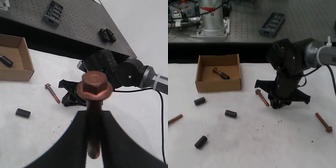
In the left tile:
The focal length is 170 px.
1. Please estimate how far the spot at pixel <52, 65> lies from the bolt located at <93, 104>. Answer in cm. Just the number.
56.8
2. Order the spot at pixel <52, 65> and the bolt located at <93, 104> by distance to the camera: which is closest?
bolt located at <93, 104>
3. Order the spot at pixel <151, 36> and the spot at pixel <134, 158> by distance to the camera: which is closest?
spot at pixel <134, 158>
4. How far would I have to move to get from the spot at pixel <134, 158> to the spot at pixel <118, 148> in a straight line? Answer in cm. Just the number.
0.9
5. Which of these is closer to the viewer: the spot at pixel <53, 72> or the spot at pixel <90, 162>?
spot at pixel <90, 162>
6. Using depth, how far is the spot at pixel <123, 29> from the spot at pixel <151, 36>? Answer in cm. Just the number.
23.2
